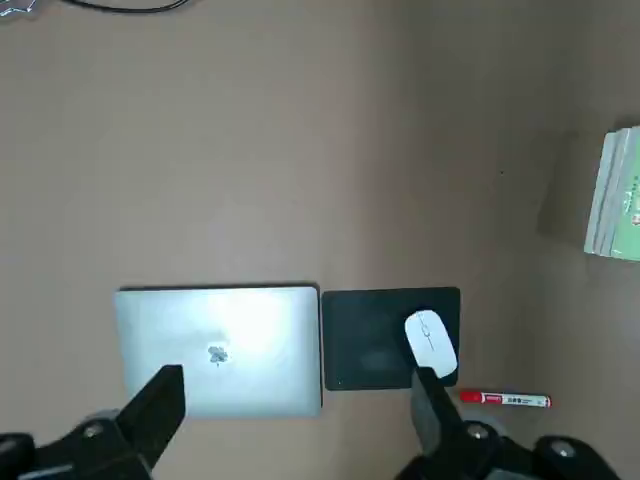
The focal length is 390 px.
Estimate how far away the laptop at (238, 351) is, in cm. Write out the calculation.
Real size ≈ 30.4 cm
Edges: (122, 353), (319, 350)
Apparent size = √((319 − 122)² + (353 − 350)²) = 197 px
Depth = focal length × real size ÷ apparent size = 390 × 30.4 ÷ 197 = 60.2 cm
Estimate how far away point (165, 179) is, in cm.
55.7
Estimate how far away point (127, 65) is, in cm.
53.1
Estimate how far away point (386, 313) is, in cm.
58.7
